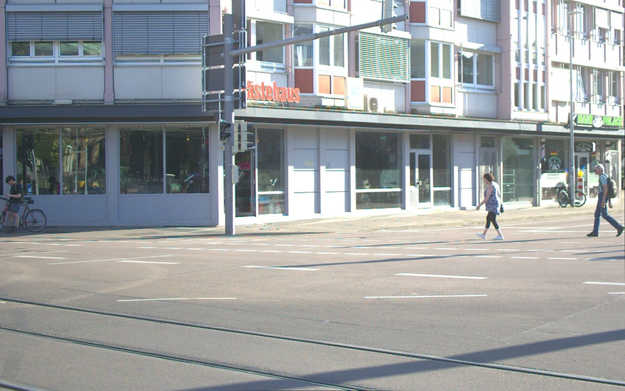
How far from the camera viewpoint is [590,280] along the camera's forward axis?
15661mm

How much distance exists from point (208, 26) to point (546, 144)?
839 inches

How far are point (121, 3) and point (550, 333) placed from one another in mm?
25776

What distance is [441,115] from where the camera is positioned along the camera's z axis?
43.1 meters

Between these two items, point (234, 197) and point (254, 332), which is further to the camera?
point (234, 197)

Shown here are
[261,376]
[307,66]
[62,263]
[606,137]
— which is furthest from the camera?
[606,137]

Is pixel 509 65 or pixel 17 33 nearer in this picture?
pixel 17 33

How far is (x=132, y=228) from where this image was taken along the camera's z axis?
34064 mm

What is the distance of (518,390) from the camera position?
323 inches

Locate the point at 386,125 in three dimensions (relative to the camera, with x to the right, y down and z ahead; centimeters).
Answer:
(271, -234, 3981)

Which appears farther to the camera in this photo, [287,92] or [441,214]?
[441,214]

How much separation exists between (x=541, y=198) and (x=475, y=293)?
3734 centimetres

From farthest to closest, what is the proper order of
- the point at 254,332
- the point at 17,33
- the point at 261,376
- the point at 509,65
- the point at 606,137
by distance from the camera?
the point at 606,137
the point at 509,65
the point at 17,33
the point at 254,332
the point at 261,376

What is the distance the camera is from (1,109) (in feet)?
111

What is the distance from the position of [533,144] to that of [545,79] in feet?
10.5

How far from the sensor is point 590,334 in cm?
1085

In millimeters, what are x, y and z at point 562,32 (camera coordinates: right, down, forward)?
(11638, -7289, 51372)

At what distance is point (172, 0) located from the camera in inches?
1355

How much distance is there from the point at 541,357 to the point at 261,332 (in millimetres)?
3038

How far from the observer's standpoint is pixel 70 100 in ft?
113

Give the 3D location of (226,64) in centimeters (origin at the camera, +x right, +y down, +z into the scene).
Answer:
(-246, -370, 3264)

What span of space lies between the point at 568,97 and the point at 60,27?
2577 centimetres

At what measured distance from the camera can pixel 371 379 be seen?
8.58 meters
